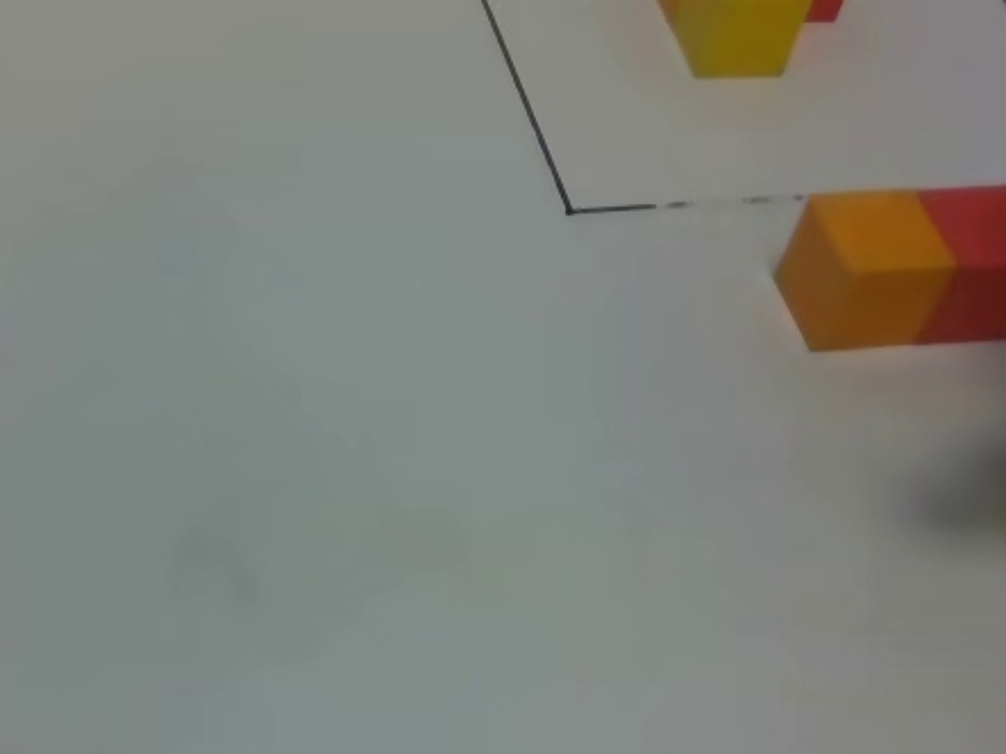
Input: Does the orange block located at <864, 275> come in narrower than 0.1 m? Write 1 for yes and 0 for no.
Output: 1
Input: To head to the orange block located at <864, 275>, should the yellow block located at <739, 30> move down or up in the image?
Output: Down
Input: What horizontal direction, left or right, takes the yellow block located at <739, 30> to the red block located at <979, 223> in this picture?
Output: Right
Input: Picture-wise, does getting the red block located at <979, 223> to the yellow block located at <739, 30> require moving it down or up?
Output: Up
